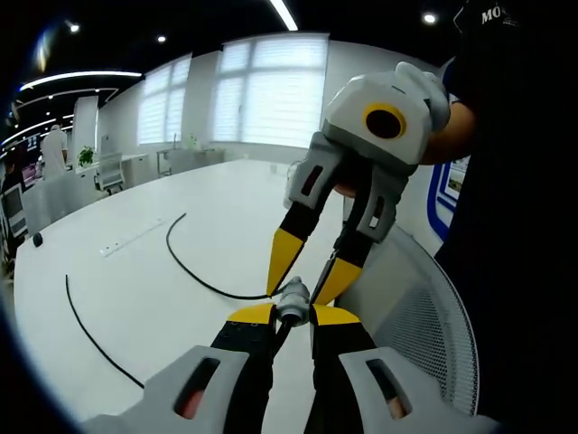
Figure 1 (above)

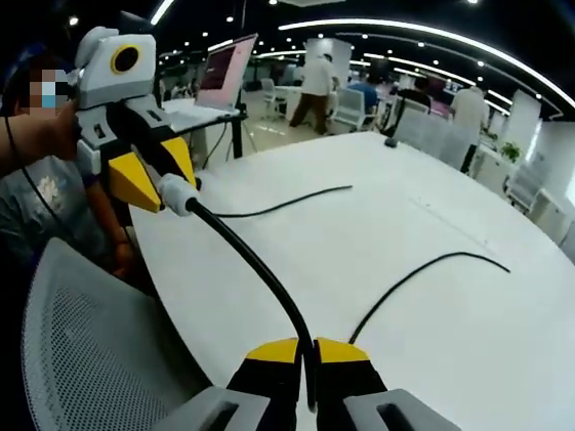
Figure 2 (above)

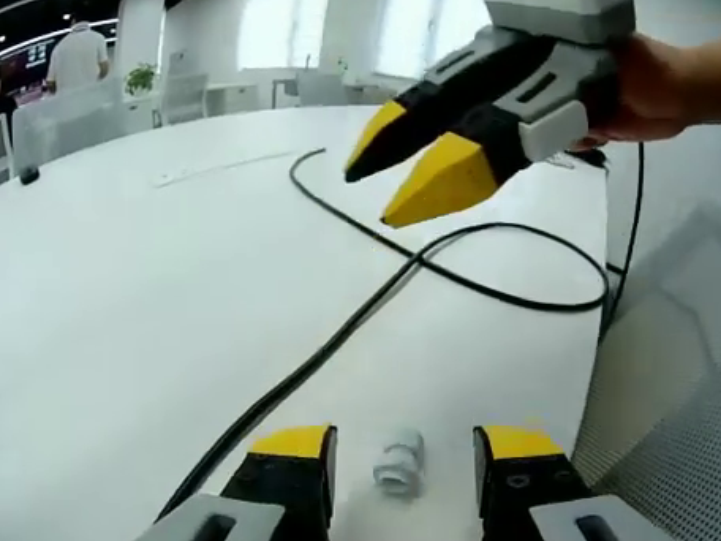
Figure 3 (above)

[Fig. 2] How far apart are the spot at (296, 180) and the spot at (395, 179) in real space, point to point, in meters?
0.32m.

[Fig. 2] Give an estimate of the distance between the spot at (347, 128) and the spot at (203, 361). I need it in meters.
3.30m.

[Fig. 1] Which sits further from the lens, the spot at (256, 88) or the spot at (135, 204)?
The spot at (256, 88).

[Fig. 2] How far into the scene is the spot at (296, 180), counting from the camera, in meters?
0.55m.

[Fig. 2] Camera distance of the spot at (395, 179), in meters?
0.61m.

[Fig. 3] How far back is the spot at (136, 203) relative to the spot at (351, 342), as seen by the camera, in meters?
0.17m.

